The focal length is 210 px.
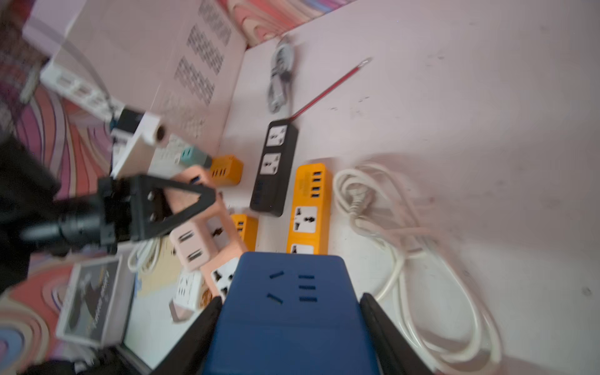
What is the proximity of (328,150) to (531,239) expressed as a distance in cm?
24.7

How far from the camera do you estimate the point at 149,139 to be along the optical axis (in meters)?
0.233

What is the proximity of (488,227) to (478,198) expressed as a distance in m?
0.030

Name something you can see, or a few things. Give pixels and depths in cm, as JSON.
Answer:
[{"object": "blue plastic cube plug", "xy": [285, 324], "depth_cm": 7.6}]

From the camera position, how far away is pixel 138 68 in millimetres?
346

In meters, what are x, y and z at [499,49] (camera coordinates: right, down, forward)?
(0.271, -0.166, 0.272)

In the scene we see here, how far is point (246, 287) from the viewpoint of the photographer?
9.1 centimetres

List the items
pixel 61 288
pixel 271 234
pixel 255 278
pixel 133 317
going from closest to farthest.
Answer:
1. pixel 255 278
2. pixel 271 234
3. pixel 133 317
4. pixel 61 288

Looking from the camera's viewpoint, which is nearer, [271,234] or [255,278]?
[255,278]

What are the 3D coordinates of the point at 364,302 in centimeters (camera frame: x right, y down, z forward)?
(3.1, 4.6, 9.0)

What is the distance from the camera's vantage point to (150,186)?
0.707ft

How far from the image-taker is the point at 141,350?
0.408 meters

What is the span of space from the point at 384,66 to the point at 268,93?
23.6cm

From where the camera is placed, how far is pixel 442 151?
26.6 centimetres

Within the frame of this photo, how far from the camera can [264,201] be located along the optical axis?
0.338 metres

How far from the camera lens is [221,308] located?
3.50 inches

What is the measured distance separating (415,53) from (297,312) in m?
0.395

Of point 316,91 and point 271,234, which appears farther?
point 316,91
